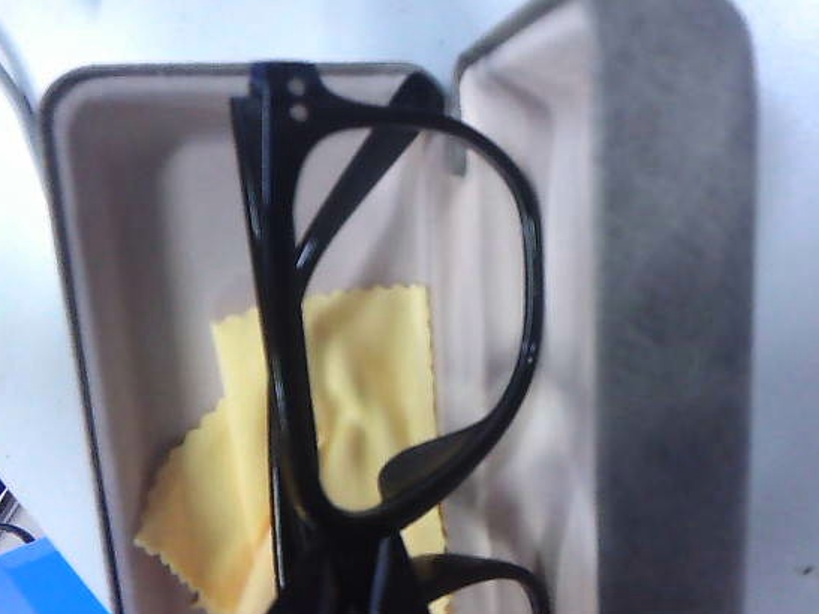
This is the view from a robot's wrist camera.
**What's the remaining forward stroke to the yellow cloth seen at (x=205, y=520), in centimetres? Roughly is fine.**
Approx. 4 centimetres

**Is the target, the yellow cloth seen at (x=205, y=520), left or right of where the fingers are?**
Left

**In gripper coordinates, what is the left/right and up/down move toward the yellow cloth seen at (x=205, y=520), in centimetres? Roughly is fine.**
Left by 4 centimetres, then down by 4 centimetres

